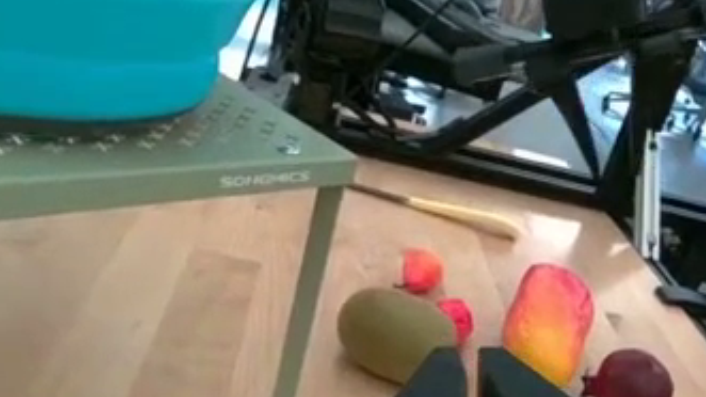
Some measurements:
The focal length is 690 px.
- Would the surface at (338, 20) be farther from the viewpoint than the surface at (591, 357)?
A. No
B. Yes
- B
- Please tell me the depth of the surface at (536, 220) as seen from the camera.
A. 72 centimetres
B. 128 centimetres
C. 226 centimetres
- A
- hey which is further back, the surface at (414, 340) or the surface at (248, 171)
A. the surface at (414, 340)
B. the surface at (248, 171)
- A
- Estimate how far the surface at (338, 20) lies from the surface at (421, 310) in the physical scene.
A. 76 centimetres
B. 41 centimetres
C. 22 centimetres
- B
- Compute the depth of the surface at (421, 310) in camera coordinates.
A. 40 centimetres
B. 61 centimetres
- A
